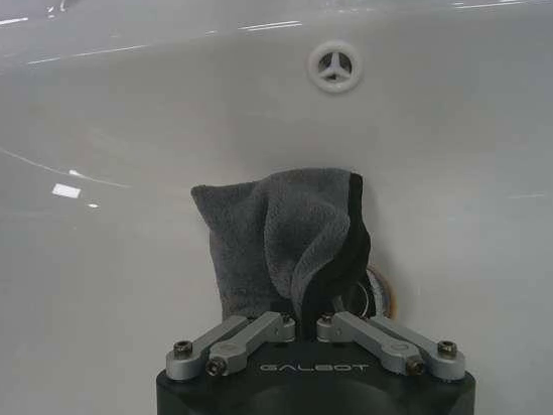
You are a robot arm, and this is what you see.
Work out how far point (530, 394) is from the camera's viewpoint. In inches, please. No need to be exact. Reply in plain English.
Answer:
Along the camera's viewing axis, point (530, 394) is 8 in out.
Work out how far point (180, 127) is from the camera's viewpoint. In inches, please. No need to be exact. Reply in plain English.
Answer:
Along the camera's viewing axis, point (180, 127) is 9 in out.
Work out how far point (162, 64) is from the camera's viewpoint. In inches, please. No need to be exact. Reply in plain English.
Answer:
Along the camera's viewing axis, point (162, 64) is 9 in out.
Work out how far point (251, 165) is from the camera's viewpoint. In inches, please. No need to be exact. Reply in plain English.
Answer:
Along the camera's viewing axis, point (251, 165) is 10 in out.
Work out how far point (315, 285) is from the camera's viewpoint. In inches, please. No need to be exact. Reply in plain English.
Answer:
Along the camera's viewing axis, point (315, 285) is 7 in out.
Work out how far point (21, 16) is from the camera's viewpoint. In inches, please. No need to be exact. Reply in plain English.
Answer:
Along the camera's viewing axis, point (21, 16) is 10 in out.
